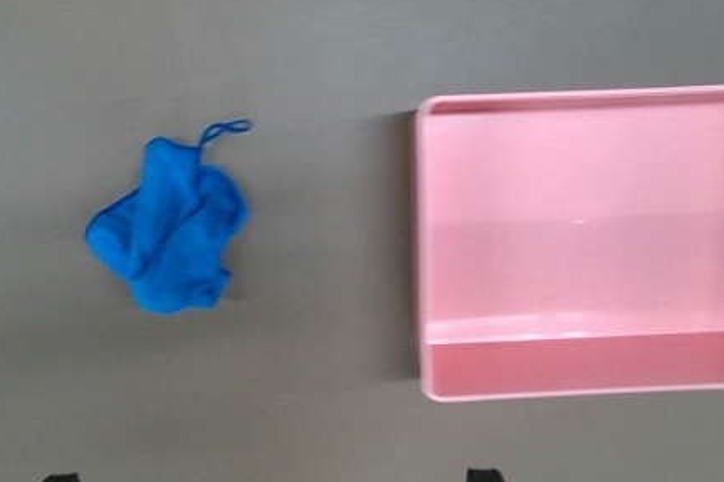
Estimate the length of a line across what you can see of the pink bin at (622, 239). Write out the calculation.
Real size ≈ 25.3 cm
Edges: (629, 92), (642, 390)
Apparent size = √((642 − 629)² + (390 − 92)²) = 298 px
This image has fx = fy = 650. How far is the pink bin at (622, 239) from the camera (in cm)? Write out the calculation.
Depth = focal length × real size ÷ apparent size = 650 × 25.3 ÷ 298 = 55.2 cm
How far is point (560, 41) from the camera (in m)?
0.55
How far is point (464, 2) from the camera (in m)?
0.55
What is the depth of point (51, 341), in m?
0.62
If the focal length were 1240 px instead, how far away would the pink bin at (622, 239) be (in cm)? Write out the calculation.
Depth = focal length × real size ÷ apparent size = 1240 × 25.3 ÷ 298 = 105.3 cm
